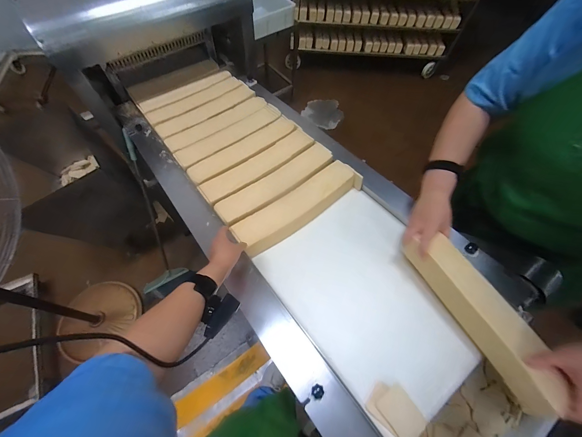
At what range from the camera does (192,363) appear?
1376 mm

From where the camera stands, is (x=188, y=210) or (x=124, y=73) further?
(x=124, y=73)

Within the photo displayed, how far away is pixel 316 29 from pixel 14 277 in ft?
9.341

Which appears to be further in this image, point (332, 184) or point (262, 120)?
point (262, 120)

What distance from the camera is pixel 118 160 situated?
138.8 cm

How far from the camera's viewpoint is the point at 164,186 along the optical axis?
807 mm

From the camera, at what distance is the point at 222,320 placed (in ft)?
1.422

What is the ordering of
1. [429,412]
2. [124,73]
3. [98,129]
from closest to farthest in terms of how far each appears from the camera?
[429,412] → [124,73] → [98,129]

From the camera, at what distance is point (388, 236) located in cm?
66.8

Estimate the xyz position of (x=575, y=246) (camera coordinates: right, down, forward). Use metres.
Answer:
(0.659, 0.065, 0.604)

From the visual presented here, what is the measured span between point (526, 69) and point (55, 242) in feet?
6.552

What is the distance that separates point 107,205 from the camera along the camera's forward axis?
1.486m

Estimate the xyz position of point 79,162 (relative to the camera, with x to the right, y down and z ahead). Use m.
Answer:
(-1.206, -0.319, 1.490)

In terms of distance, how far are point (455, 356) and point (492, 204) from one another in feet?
1.312

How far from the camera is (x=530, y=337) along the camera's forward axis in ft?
1.472

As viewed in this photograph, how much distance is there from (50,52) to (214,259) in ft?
2.649

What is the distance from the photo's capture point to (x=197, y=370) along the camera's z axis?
1.382 m

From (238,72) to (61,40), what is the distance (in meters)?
0.639

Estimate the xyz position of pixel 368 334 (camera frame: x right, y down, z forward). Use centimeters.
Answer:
(17.4, 26.1, 58.5)

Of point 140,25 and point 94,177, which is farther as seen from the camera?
point 94,177

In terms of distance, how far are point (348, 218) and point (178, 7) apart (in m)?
0.886

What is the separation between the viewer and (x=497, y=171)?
2.023 feet

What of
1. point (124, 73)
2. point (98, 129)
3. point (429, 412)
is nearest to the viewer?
point (429, 412)
